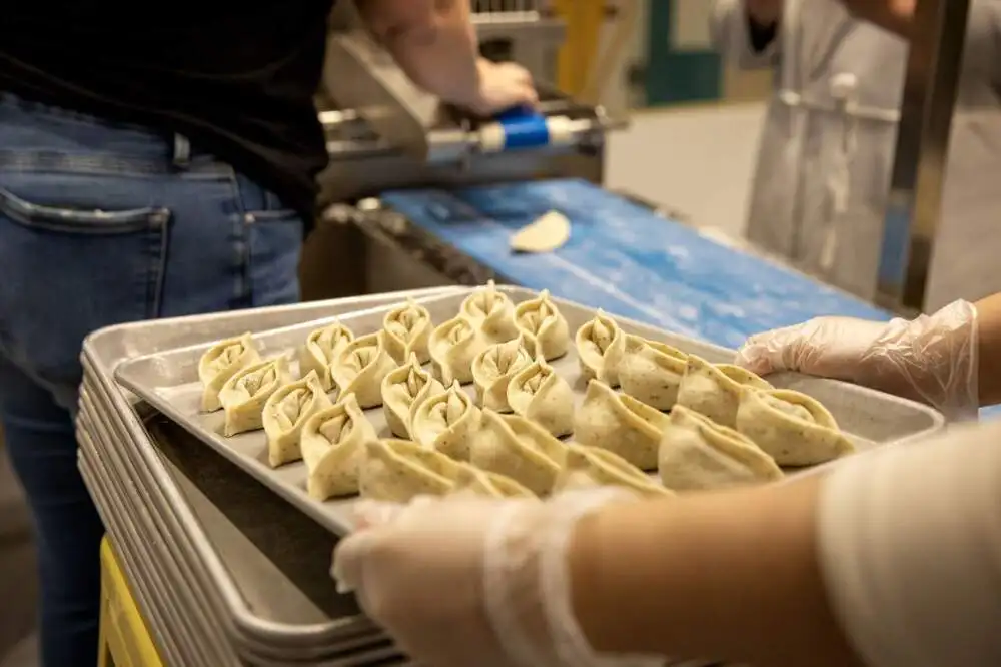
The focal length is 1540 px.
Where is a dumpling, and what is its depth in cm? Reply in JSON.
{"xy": [709, 455], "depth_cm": 101.1}
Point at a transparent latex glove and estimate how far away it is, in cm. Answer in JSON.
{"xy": [883, 356], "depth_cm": 118.6}
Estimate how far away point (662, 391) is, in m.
1.164
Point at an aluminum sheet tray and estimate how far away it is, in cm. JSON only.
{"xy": [290, 479], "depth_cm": 107.7}
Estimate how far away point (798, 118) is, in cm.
243.2
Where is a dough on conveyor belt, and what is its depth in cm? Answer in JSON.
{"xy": [543, 234], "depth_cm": 180.4}
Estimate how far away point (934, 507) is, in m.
0.818
